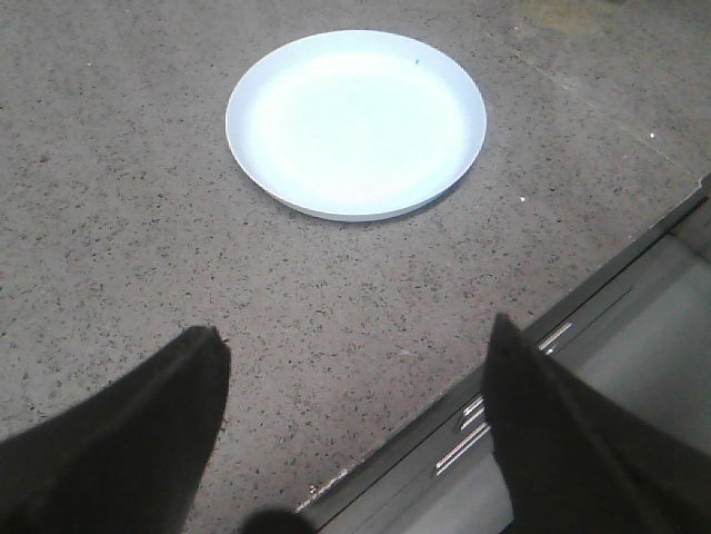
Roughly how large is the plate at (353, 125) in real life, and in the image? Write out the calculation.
Physical size ~ 18.1 cm
Edge pixels: (226, 125), (486, 125)
Size in the image = 486 - 226 = 260 px
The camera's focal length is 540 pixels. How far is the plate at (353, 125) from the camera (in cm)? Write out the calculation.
Distance = focal length * physical size / size in the image = 540 * 18.1 / 260 = 37.6 cm
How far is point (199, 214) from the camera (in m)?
0.362
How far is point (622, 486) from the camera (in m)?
0.069
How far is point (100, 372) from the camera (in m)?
0.303
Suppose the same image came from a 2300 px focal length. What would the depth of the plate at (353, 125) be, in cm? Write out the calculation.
Distance = focal length * physical size / size in the image = 2300 * 18.1 / 260 = 160.1 cm
